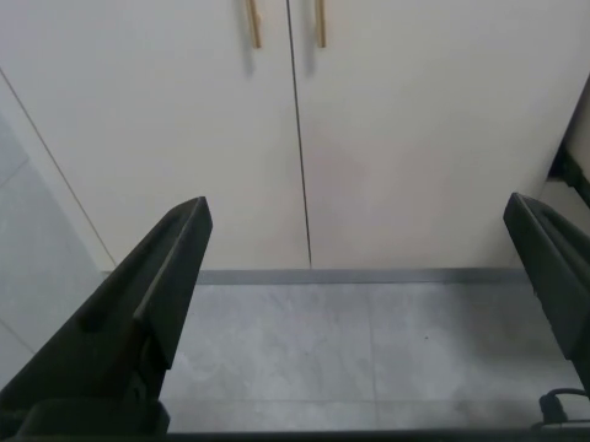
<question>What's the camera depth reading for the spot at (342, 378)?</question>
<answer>That's 0.795 meters.</answer>
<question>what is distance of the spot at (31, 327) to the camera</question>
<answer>About 0.674 meters from the camera.</answer>
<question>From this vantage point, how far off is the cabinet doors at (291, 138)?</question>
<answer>It's about 0.629 meters away.</answer>
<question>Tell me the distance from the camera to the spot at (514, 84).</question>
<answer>It's roughly 0.544 meters from the lens.</answer>
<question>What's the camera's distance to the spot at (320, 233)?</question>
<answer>It's 0.779 meters away.</answer>
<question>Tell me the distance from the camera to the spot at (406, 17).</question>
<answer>0.495 meters from the camera.</answer>
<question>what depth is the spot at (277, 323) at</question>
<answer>Its depth is about 0.898 meters.</answer>
